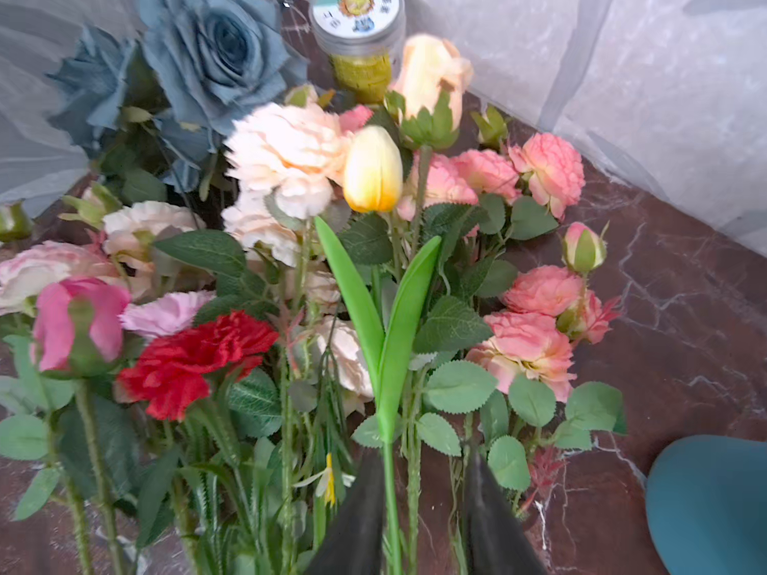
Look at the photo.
Operator question: is the pink flowers at [527, 345] on the right of the gripper?
(1) Yes
(2) No
Answer: 1
Which way is the jar at [358, 33], left or right of the gripper jaws?
(1) right
(2) left
Answer: 2
wrist view, how much up or down to line the jaws with the jar at [358, 33]?
(1) down 12.6 cm
(2) up 12.6 cm
Answer: 2
